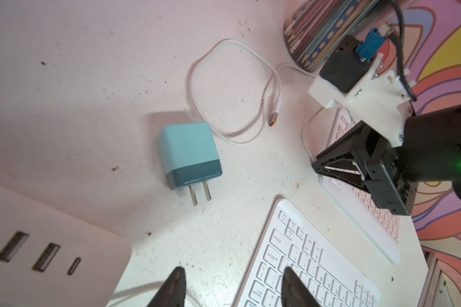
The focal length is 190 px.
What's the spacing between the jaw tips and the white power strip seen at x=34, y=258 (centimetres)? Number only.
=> 9.7
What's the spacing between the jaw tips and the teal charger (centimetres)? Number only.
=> 8.1
